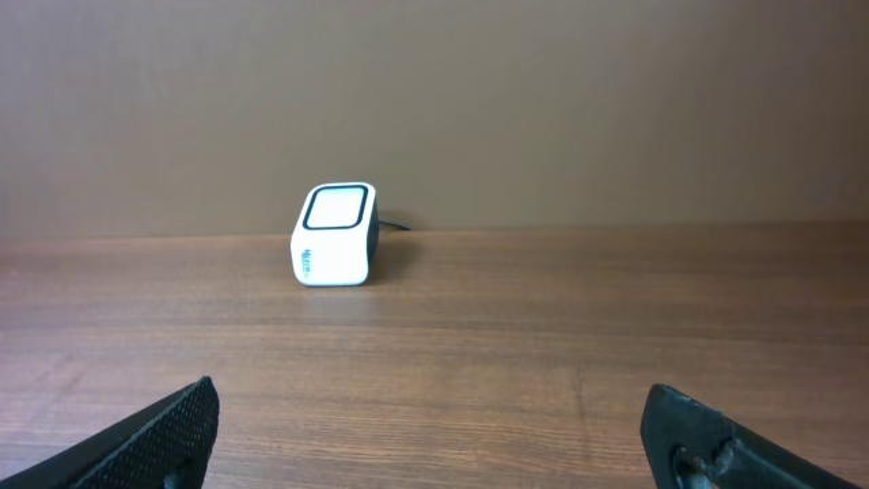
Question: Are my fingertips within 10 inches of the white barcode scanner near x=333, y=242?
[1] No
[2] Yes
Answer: [1]

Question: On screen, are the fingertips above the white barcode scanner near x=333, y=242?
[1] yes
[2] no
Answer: [2]

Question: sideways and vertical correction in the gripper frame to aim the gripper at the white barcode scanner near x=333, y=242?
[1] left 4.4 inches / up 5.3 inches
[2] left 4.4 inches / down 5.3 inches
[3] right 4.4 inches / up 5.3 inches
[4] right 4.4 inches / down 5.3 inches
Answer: [2]

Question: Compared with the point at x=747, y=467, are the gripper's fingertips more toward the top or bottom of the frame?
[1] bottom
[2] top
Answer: [2]

